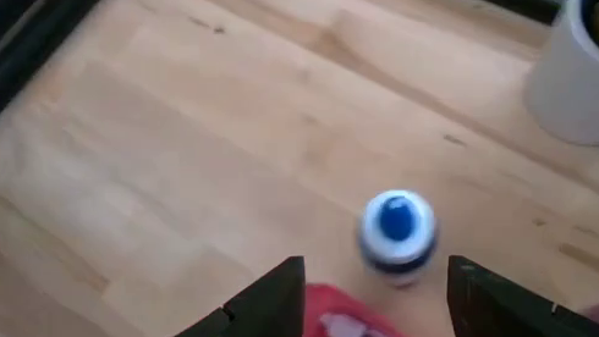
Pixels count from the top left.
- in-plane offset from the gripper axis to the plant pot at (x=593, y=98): Right: 118mm; up: 36mm.
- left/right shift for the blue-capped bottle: Right: 9mm.
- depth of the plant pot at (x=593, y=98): 203mm.
